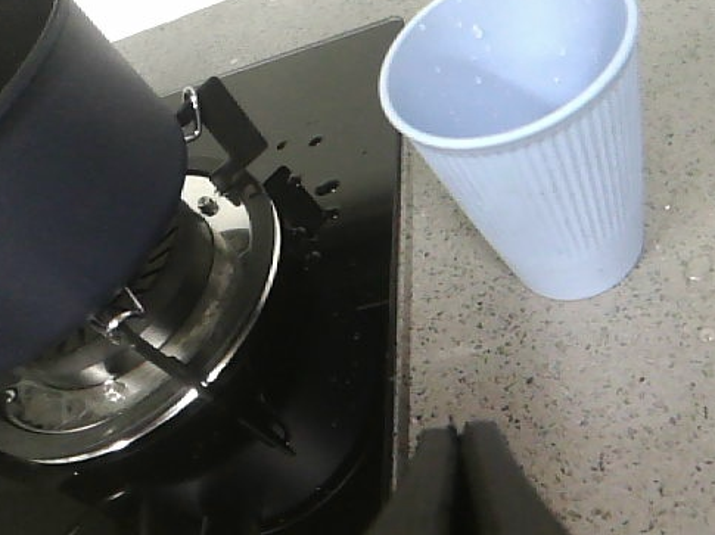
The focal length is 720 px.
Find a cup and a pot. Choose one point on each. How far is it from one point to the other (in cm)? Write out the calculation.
Cup: at (509, 81), depth ≈ 27.6 cm
Pot: at (86, 143), depth ≈ 25.8 cm
Offset across the image ≈ 15.4 cm
Depth offset = 27.6 - 25.8 = 1.8 cm
Distance = √(offset across the image² + depth offset²) = √(15.4² + 1.8²) = 15.5 cm
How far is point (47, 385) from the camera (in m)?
0.346
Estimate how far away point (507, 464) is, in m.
0.098
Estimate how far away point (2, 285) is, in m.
0.250
